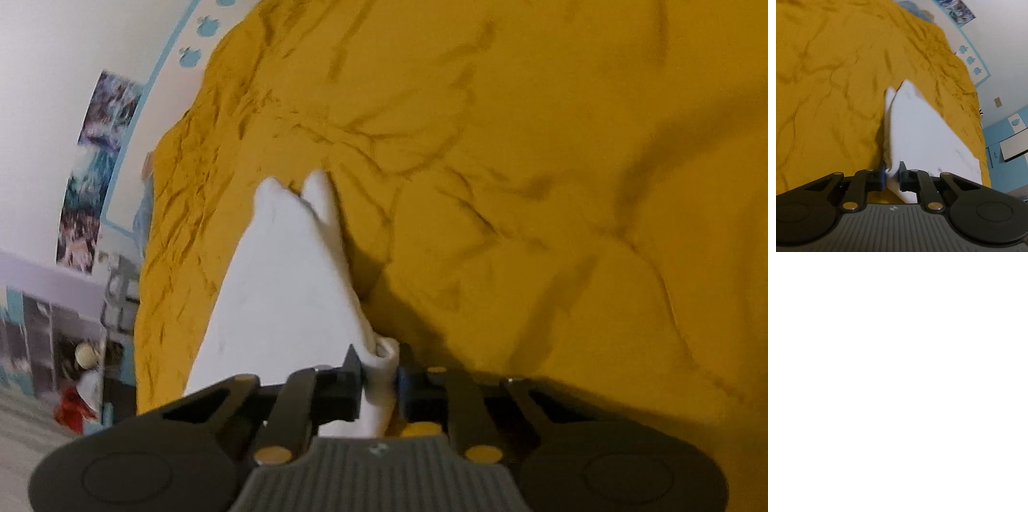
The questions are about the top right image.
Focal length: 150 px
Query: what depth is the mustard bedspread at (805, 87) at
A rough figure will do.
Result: 158 millimeters
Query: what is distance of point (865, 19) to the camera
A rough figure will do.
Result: 449 millimeters
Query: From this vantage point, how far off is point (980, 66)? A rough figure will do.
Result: 1560 millimeters
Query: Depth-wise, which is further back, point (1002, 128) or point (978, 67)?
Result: point (1002, 128)
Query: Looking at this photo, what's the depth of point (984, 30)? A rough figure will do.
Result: 1282 millimeters
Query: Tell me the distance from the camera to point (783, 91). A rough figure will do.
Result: 124 millimeters
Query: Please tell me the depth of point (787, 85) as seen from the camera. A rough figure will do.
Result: 132 millimeters
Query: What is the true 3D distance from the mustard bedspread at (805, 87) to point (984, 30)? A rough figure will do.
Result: 1985 millimeters
